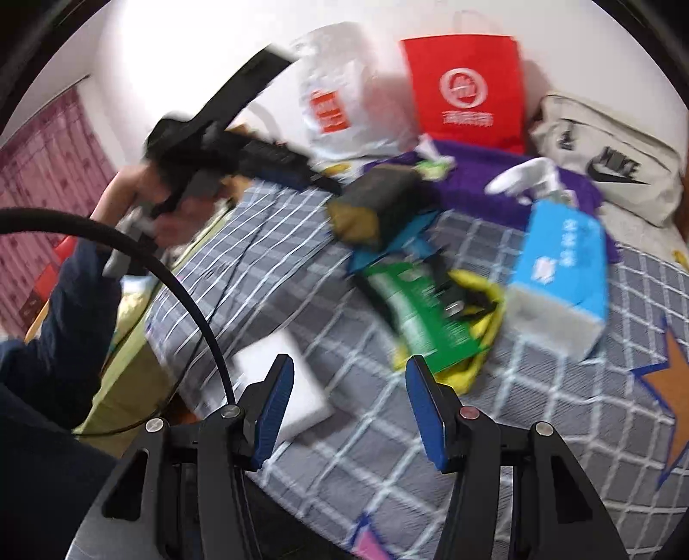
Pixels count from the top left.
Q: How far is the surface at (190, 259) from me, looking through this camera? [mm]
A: 424
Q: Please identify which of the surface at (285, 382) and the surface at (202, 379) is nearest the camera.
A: surface at (285, 382)
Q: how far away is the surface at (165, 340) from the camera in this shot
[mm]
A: 306
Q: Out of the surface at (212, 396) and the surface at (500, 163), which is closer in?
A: surface at (212, 396)
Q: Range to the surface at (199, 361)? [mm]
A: 263
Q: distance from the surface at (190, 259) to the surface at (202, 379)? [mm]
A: 272
